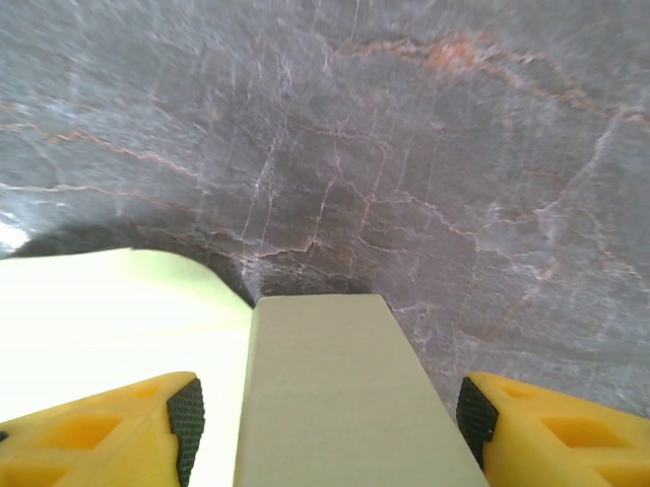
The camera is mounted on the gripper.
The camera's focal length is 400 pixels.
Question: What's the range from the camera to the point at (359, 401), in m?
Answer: 0.081 m or so.

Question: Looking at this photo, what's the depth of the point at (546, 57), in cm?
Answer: Its depth is about 12.5 cm.

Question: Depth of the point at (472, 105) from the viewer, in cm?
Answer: Its depth is about 12.6 cm.

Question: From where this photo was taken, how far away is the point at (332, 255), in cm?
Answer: That's 13.4 cm.

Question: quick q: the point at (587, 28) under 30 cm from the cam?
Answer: yes

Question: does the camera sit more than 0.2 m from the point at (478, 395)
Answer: no

